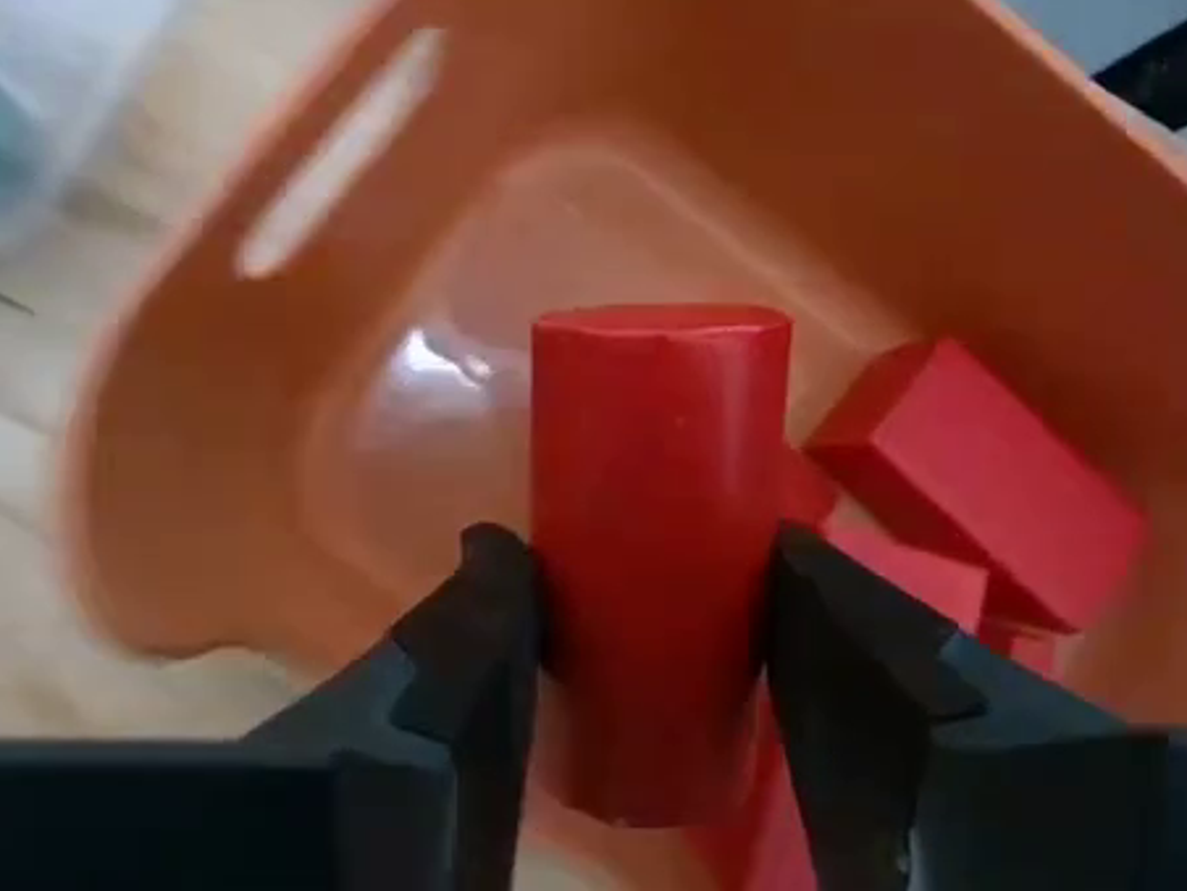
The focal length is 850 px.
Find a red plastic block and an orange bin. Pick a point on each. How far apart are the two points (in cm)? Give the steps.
Red plastic block: pixel (933, 445), depth ≈ 17.9 cm
Orange bin: pixel (757, 124), depth ≈ 17.9 cm
Offset in the image plane ≈ 7.7 cm
Depth offset = 17.9 - 17.9 = 0.0 cm
Straight-line distance = √(offset in the image plane² + depth offset²) = √(7.7² + 0.0²) = 7.7 cm
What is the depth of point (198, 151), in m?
0.197
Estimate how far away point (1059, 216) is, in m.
0.153
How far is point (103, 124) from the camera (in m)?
0.194
